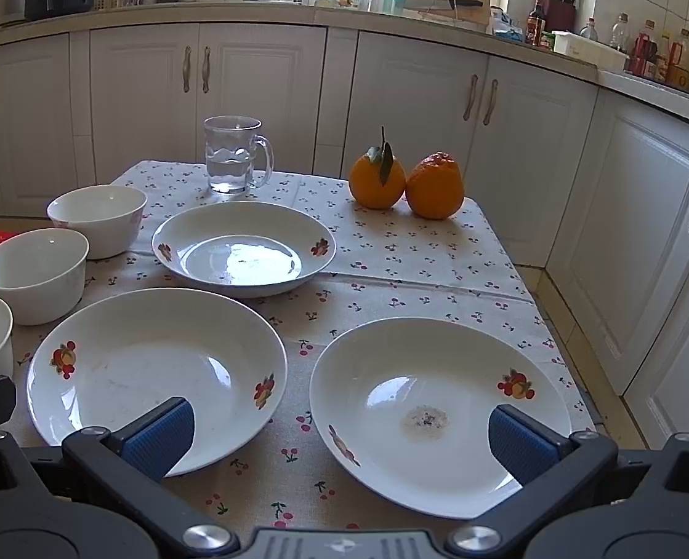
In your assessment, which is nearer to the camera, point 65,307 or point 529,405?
point 529,405

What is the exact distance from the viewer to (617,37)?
125.8 centimetres

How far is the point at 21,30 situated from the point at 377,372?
62.83 inches

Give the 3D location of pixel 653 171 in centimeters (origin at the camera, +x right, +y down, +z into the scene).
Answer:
(77.4, -28.1, 94.1)

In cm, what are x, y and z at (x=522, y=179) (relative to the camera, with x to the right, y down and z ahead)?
(57.5, -32.9, 138.8)

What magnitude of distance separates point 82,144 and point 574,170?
5.404 feet

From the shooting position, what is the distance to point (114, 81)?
1228 millimetres

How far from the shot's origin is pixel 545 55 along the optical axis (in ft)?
3.733

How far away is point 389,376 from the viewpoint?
0.346 m

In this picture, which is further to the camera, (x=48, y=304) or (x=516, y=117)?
(x=516, y=117)

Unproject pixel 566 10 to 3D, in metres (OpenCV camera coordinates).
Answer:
(0.852, -1.050, 1.397)

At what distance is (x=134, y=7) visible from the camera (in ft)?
3.544

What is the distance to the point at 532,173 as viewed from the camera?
1374 mm

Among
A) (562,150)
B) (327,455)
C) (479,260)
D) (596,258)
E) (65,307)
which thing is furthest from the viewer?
(562,150)

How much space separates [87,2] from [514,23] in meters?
1.569

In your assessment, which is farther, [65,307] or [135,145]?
[135,145]

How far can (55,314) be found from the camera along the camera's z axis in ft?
1.107

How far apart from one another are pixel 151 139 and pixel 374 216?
1.040 m

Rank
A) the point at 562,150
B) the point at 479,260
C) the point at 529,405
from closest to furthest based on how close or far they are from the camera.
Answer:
the point at 529,405, the point at 479,260, the point at 562,150

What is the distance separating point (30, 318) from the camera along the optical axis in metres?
0.321

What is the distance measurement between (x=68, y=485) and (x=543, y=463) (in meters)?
0.105

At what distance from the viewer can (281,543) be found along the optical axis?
0.177 feet
